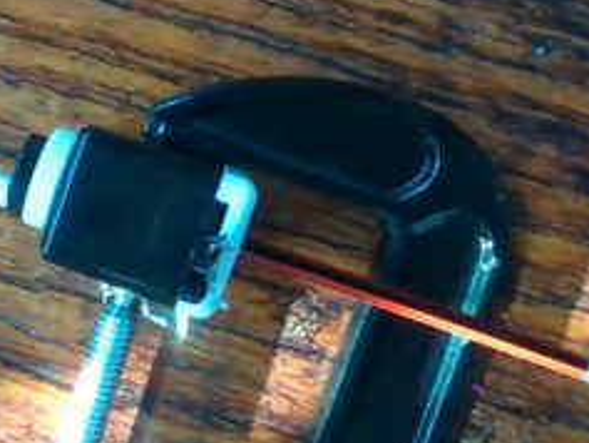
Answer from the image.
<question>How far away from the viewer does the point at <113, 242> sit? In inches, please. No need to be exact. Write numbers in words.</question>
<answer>thirteen inches</answer>
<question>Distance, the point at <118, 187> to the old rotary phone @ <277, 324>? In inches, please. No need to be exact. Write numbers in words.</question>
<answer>not in this picture</answer>
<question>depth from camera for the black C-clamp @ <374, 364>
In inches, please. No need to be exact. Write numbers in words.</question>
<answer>sixteen inches</answer>
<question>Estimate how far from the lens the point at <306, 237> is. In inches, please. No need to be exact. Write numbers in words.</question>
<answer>sixteen inches</answer>
